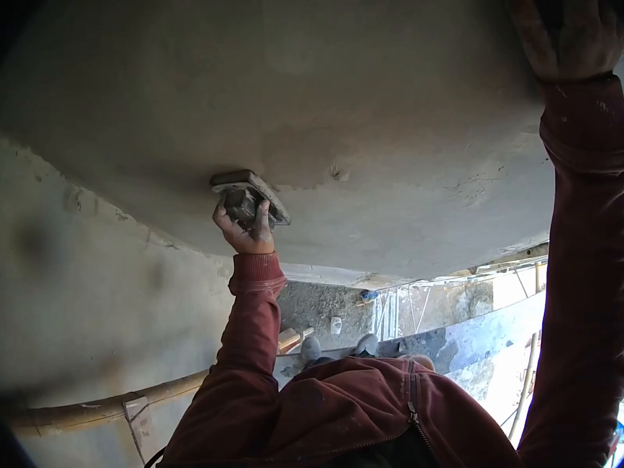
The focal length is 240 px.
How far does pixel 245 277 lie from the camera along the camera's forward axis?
14.39 inches

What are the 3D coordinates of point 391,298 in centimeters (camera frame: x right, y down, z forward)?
(123.6, 100.7, 351.7)

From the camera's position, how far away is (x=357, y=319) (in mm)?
2112

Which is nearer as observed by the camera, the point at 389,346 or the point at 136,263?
the point at 136,263

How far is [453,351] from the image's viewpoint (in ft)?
3.69

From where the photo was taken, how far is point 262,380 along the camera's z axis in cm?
29.5

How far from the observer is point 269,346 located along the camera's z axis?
348mm

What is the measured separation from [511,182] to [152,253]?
0.92 metres

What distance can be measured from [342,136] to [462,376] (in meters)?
7.21

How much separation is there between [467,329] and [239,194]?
4.853ft

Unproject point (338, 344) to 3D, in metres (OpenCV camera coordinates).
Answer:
(0.239, 1.032, 2.067)

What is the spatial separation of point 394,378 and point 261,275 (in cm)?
25.5

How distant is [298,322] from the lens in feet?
6.90

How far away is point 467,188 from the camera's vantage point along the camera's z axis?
27.8 cm

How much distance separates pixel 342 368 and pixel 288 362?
0.91 metres

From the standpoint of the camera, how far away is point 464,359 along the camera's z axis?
1.11 metres

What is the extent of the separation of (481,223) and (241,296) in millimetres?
443

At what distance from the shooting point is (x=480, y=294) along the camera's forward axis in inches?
199.81

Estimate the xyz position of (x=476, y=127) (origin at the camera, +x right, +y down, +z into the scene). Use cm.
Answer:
(15.3, -10.2, 17.0)
